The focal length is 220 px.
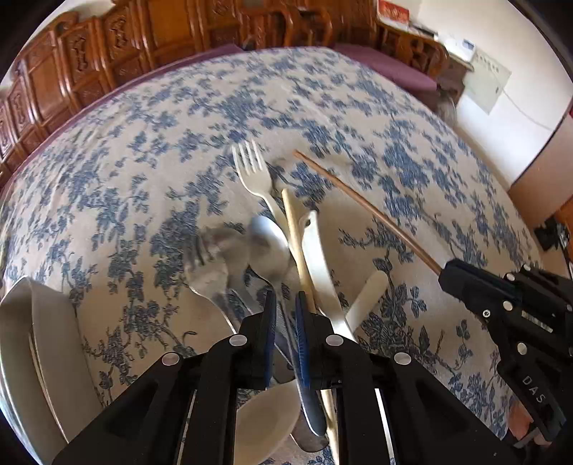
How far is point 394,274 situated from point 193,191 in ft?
0.576

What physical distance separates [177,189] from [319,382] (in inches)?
7.19

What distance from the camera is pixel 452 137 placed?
249 mm

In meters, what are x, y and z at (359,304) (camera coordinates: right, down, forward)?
(0.046, 0.038, 0.129)

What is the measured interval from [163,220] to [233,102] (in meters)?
0.190

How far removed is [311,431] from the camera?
9.9 cm

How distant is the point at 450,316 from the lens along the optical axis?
0.437ft

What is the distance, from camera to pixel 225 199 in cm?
17.1

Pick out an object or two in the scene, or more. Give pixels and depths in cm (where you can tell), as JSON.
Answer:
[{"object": "blurred metal fork", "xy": [215, 247], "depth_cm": 14.8}, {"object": "grey utensil tray", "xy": [36, 340]}, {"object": "white plastic fork", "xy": [254, 175], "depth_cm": 17.7}, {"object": "metal spoon", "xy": [269, 243], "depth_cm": 15.3}, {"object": "chopstick", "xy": [371, 208], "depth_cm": 16.8}]

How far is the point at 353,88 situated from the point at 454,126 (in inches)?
60.57

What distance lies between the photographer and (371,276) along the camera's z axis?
142 millimetres

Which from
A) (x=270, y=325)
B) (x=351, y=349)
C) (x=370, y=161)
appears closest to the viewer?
(x=351, y=349)

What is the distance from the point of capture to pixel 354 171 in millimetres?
191

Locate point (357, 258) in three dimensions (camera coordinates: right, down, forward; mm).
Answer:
(52, 11, 153)

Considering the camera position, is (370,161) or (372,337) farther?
(370,161)

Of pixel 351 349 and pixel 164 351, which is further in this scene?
pixel 164 351

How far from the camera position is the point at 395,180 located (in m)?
0.190

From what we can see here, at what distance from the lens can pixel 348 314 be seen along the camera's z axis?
126mm
